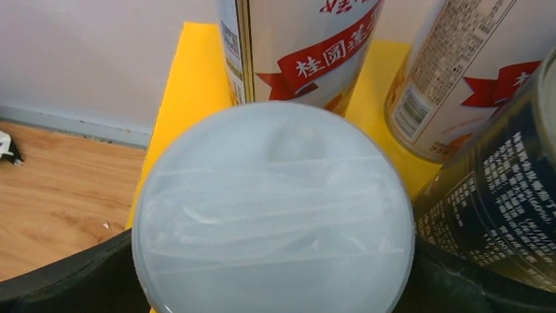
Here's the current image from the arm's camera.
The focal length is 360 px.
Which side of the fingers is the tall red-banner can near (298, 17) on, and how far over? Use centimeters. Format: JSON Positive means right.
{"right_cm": 1.0}
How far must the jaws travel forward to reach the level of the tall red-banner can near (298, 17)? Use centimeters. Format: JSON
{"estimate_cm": 2.9}
